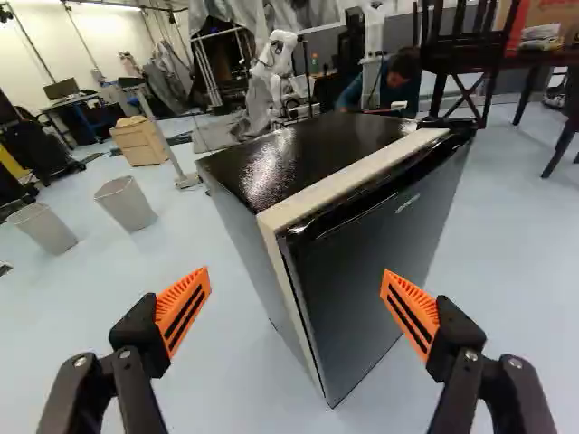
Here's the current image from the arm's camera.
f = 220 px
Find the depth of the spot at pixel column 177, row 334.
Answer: 5.2 in
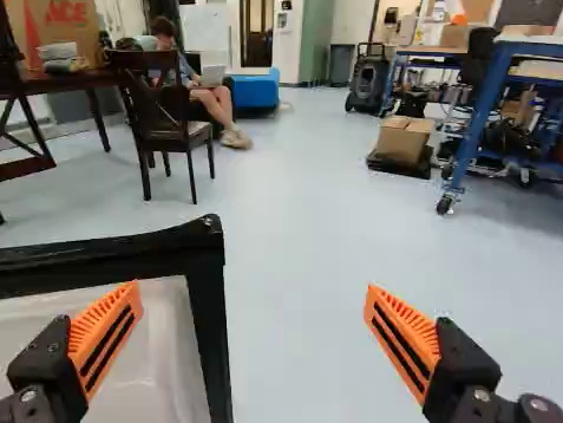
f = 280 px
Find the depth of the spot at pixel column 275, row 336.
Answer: 41.5 in
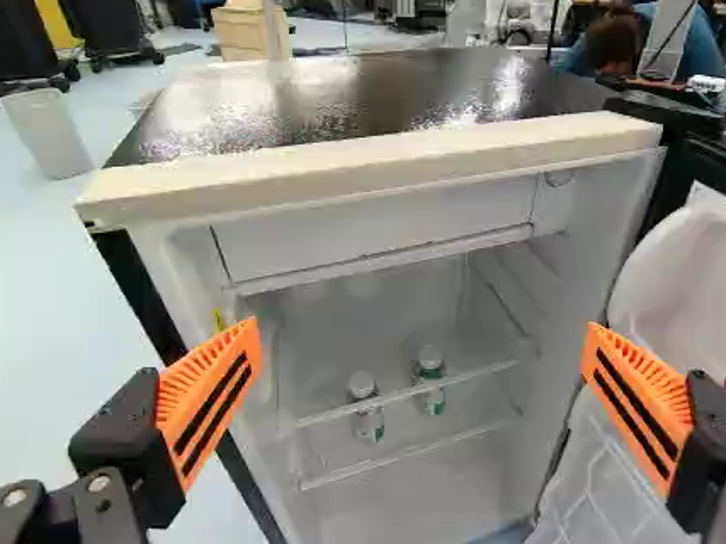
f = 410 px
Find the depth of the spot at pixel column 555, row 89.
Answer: 15.7 in
